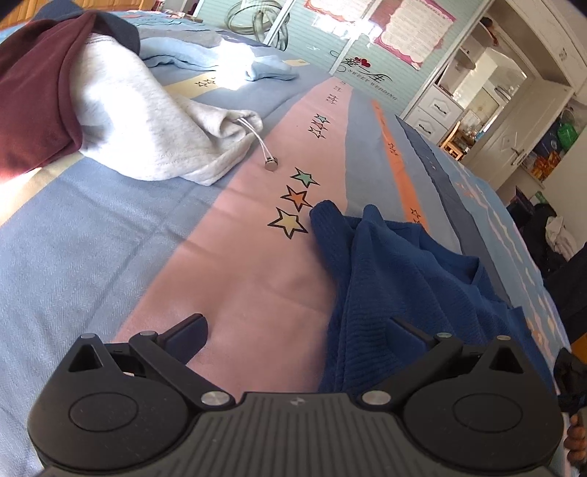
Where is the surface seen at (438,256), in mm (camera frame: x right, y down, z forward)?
(194, 4, 340)

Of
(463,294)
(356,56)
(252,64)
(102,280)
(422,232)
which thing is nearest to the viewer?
(102,280)

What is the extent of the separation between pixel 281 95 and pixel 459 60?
2568 mm

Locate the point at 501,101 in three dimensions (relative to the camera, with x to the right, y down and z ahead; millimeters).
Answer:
(3630, -2693, 3274)

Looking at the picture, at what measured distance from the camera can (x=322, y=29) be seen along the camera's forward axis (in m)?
1.579

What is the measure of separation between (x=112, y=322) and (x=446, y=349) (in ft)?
0.523

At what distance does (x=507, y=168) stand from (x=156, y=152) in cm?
284.0

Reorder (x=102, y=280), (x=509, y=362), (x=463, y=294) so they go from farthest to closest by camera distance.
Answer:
1. (x=463, y=294)
2. (x=102, y=280)
3. (x=509, y=362)

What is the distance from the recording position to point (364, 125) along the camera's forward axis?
66.2 cm

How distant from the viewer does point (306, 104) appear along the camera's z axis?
1.782 feet

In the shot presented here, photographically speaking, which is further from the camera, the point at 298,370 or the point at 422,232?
the point at 422,232

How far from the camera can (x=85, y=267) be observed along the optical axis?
5.19 inches

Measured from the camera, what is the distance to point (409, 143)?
83.2 cm

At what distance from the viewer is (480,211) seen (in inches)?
29.18

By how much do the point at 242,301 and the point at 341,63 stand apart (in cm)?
223.1

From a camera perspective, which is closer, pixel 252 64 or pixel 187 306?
pixel 187 306

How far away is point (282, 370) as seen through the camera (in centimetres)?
15.6

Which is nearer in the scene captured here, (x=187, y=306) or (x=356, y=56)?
(x=187, y=306)

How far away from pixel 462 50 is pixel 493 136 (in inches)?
46.02

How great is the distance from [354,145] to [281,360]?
1.479 feet

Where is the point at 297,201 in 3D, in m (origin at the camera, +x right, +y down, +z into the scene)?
(0.001, -0.053, 0.276)

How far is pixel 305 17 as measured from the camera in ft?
4.980

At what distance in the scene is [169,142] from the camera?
185mm
